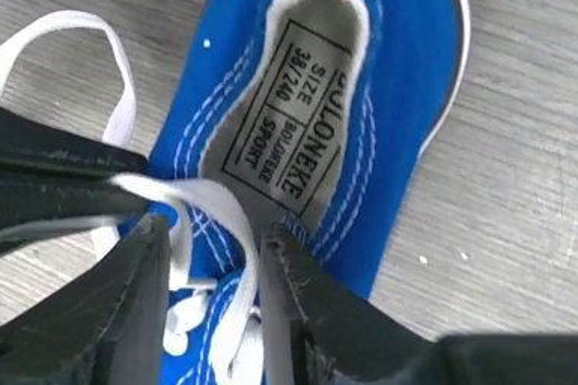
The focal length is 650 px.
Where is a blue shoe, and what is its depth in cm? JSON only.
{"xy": [325, 62], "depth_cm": 14.1}
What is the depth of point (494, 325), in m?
0.19
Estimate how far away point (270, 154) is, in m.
0.15
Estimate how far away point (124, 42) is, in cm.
20.8
